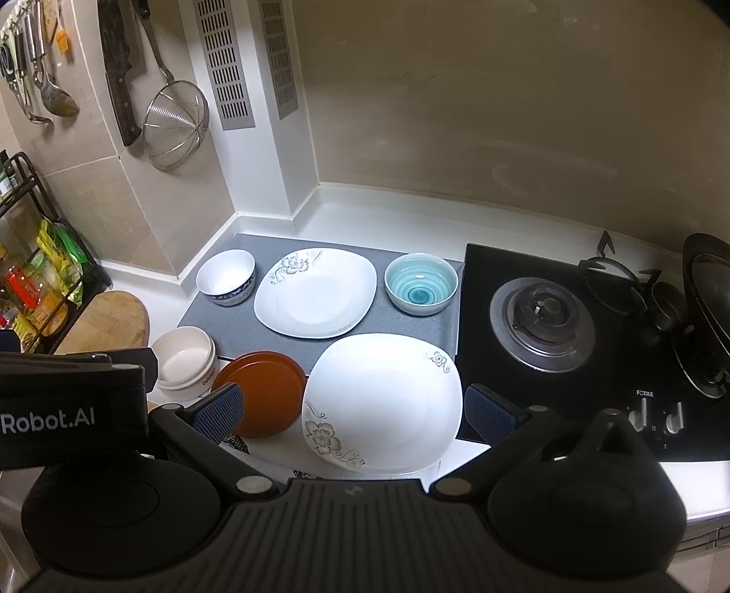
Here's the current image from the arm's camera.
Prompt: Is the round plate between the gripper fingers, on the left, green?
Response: No, that round plate is brown.

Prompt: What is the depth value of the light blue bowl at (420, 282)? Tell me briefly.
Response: Around 589 mm.

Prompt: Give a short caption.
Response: Gripper over a kitchen counter with dishes

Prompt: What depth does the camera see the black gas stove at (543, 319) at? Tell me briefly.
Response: Somewhere near 489 mm.

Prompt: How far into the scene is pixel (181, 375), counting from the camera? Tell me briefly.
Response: It's roughly 507 mm from the lens.

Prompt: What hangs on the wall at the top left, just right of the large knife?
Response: It is a metal mesh strainer with a long handle.

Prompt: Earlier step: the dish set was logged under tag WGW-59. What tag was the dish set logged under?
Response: The dish set was logged under tag WGW-59.

